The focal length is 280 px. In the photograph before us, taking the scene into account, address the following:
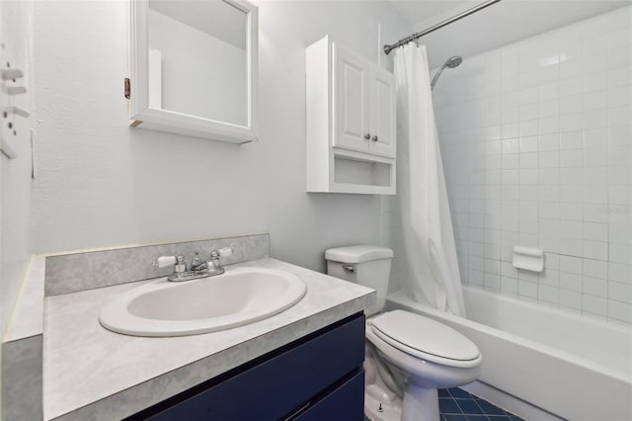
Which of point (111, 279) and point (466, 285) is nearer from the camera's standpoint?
point (111, 279)

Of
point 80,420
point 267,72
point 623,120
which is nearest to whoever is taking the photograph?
point 80,420

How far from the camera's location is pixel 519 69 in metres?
1.82

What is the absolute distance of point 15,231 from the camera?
43 centimetres

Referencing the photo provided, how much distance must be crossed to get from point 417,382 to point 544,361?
58 cm

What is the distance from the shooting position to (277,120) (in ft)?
4.06

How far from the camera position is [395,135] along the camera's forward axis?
61.9 inches

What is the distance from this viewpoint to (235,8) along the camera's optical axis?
1.01 metres

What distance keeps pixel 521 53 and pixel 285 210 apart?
189 centimetres

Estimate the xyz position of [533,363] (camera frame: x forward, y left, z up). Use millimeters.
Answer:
(1209, -951, -666)

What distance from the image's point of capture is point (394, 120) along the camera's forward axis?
5.14ft

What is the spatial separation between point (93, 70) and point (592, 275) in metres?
2.49

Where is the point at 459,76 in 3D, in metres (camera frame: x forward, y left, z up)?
(2.08, -1.08, 1.01)

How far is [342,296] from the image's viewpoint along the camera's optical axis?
0.73 m

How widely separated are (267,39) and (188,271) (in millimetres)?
1001

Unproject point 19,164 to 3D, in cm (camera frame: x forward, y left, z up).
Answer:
(48, 51, 8)

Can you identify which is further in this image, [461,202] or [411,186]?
[461,202]

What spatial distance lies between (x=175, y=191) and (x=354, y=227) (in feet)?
3.24

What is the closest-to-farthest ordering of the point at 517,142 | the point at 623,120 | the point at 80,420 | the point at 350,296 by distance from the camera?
1. the point at 80,420
2. the point at 350,296
3. the point at 623,120
4. the point at 517,142

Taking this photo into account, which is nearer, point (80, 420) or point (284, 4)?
point (80, 420)

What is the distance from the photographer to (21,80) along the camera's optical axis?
1.66 ft

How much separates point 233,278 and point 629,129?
84.1 inches

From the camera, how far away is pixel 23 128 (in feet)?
1.78
